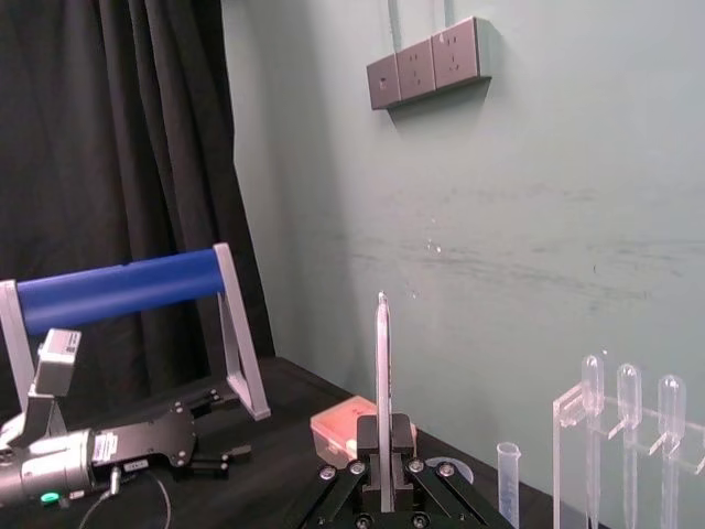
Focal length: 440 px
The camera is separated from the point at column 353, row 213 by 42.1 inches.
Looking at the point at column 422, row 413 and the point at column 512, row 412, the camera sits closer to the point at column 512, row 412.
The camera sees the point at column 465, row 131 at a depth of 29.9 inches.
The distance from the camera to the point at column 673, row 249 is 21.6 inches.
